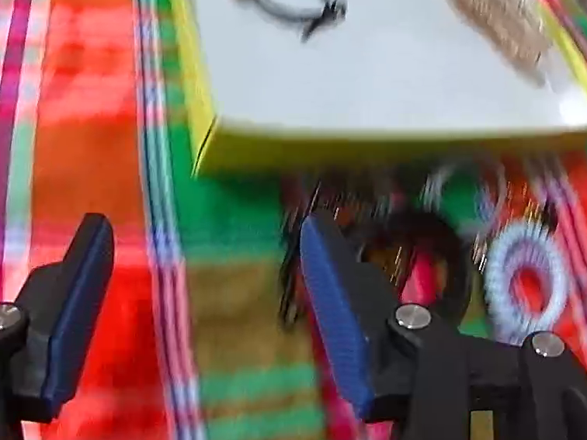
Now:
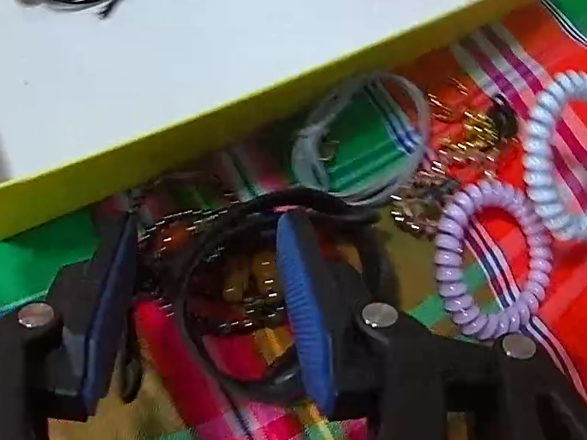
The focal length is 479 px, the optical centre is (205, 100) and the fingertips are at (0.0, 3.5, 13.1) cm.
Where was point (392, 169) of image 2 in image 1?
[474, 227]
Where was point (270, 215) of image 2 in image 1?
[401, 226]
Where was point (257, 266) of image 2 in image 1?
[393, 256]
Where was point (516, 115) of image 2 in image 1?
[555, 221]
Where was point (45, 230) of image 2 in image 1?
[242, 181]
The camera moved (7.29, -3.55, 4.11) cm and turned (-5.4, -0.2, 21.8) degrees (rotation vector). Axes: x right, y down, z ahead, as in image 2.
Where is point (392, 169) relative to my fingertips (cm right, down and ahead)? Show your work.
Match in image 1: (474, 227)
Lens distortion: too large to triangulate
Estimated depth ≈ 15.9 cm
Right of the camera ≈ 6.6 cm
Down from the camera ≈ 2.4 cm
From the fingertips = (right, down, depth) − fingertips = (6.6, 2.4, 15.9) − (0.0, 3.5, 13.1) = (6.6, -1.1, 2.8) cm
Between the fingers? no
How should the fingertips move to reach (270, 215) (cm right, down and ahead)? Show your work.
Match in image 1: (401, 226)
Lens distortion: too large to triangulate
Estimated depth ≈ 13.1 cm
Right of the camera = (x − centre x) × depth / focal length = (270 − 205) × 13.1 / 479 = 1.8 cm
Down from the camera = (y − centre y) × depth / focal length = (215 − 100) × 13.1 / 479 = 3.1 cm
From the fingertips = (right, down, depth) − fingertips = (1.8, 3.1, 13.1) − (0.0, 3.5, 13.1) = (1.8, -0.4, 0.0) cm
Between the fingers? yes
